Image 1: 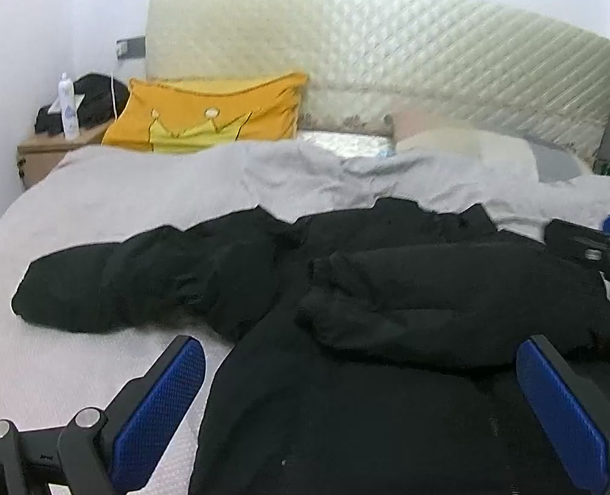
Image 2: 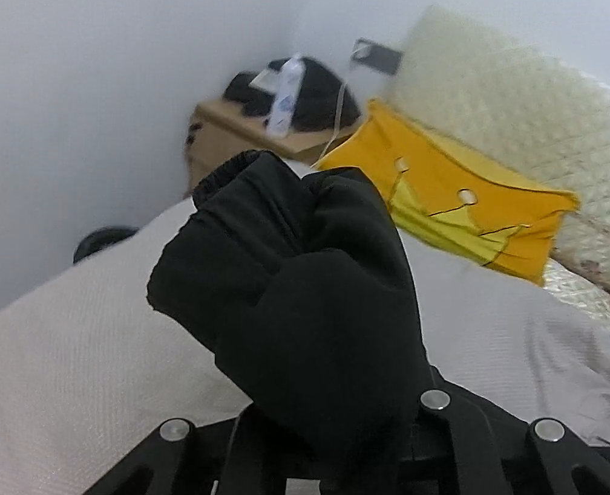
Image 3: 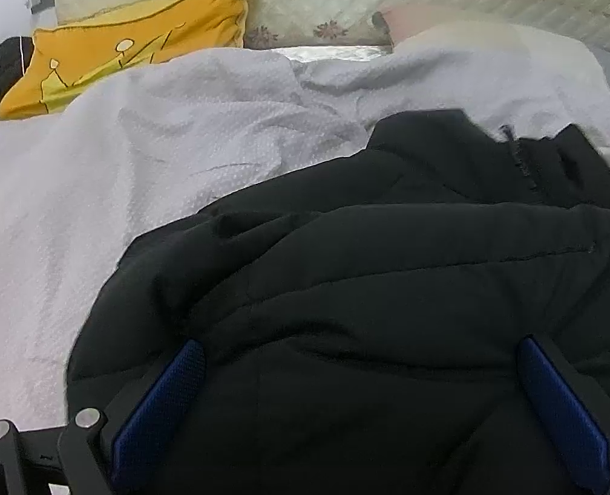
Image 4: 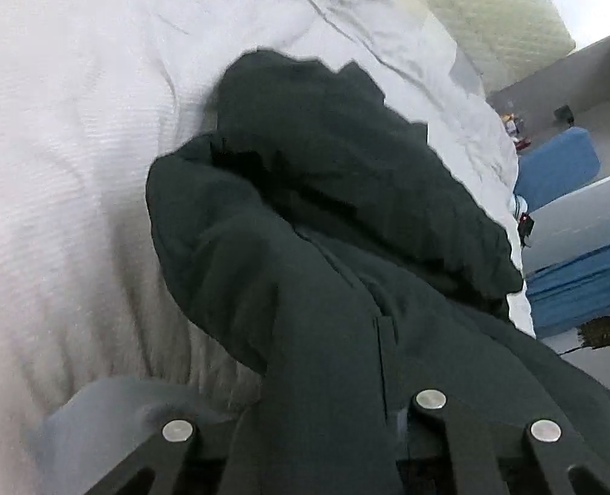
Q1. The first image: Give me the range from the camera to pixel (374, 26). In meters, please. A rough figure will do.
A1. 1.03 m.

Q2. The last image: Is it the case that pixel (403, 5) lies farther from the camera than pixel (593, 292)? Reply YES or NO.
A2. NO.

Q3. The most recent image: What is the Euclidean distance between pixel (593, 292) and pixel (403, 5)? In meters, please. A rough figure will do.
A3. 2.08 m.

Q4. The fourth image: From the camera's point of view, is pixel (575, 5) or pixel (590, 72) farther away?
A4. Pixel (590, 72).

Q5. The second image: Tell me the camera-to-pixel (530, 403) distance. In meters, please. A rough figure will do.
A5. 0.42 m.

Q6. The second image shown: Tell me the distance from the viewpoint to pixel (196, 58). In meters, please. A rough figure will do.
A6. 0.94 m.

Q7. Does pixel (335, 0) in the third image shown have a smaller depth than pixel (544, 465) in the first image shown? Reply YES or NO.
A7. NO.

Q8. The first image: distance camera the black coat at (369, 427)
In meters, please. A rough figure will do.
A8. 0.32 m.

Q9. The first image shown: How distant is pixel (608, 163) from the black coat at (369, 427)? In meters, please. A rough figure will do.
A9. 1.50 m.

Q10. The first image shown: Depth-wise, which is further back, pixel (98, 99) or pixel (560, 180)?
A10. Pixel (98, 99).

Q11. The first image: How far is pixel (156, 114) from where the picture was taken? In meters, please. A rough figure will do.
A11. 1.03 m.

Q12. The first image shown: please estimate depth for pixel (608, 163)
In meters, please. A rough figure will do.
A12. 1.12 m.

